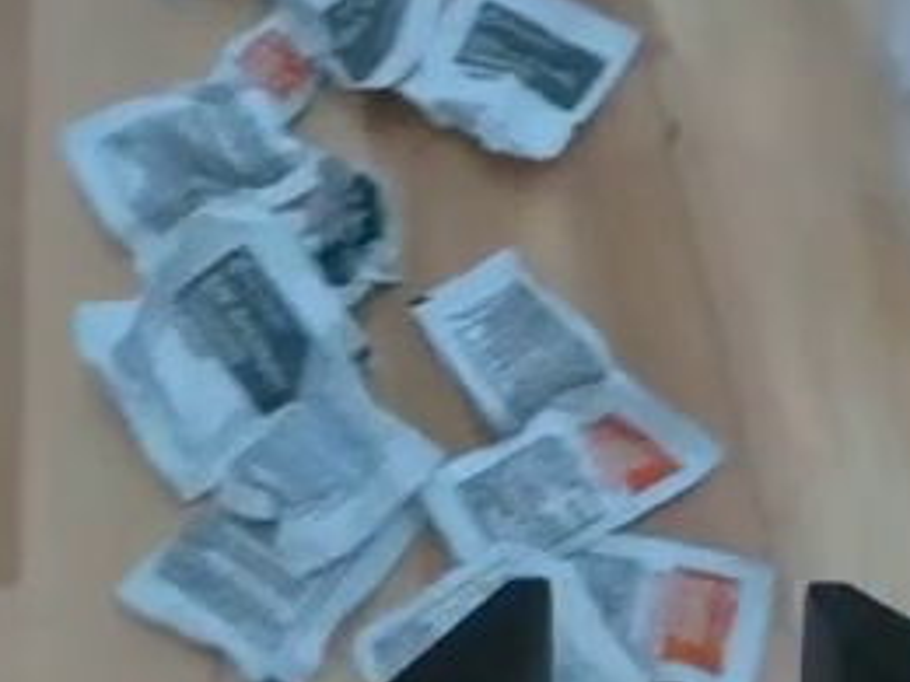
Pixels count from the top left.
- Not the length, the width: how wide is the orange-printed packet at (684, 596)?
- approximately 2.8 cm
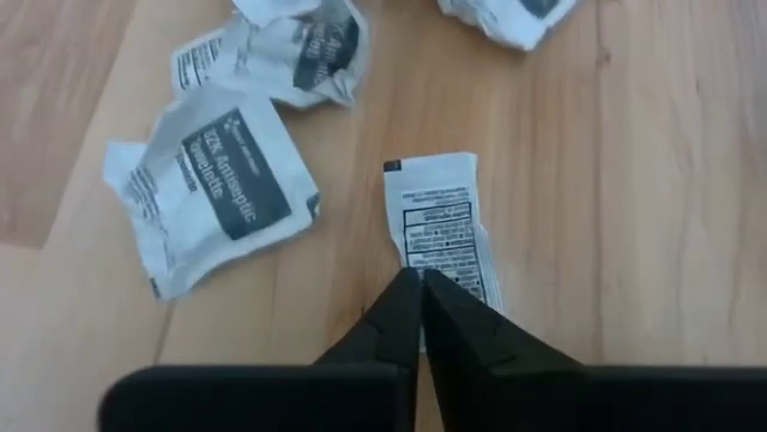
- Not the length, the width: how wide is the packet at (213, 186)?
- approximately 5.0 cm
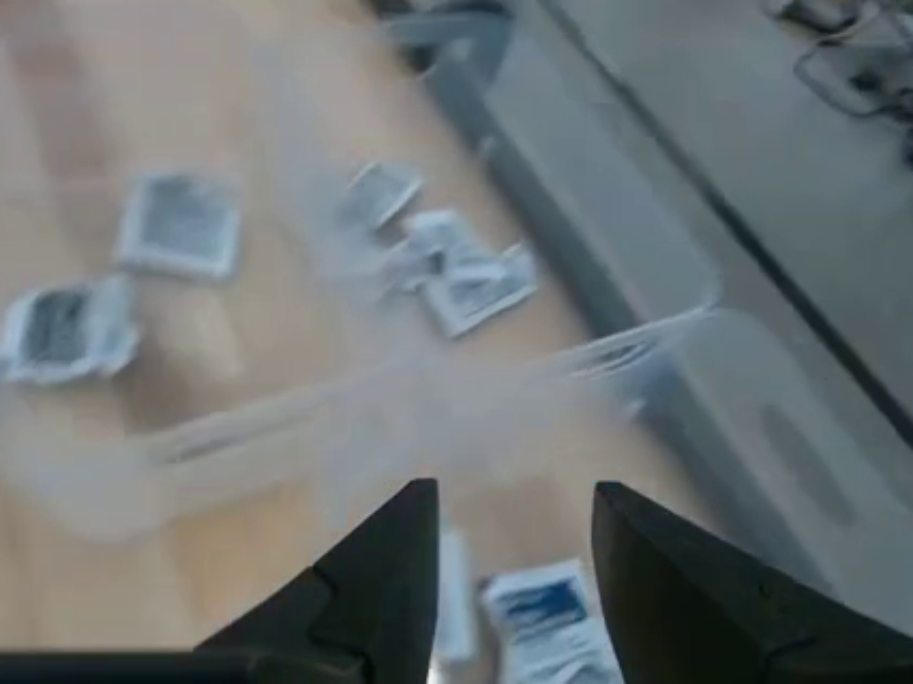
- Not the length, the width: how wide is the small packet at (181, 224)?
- approximately 5.0 cm
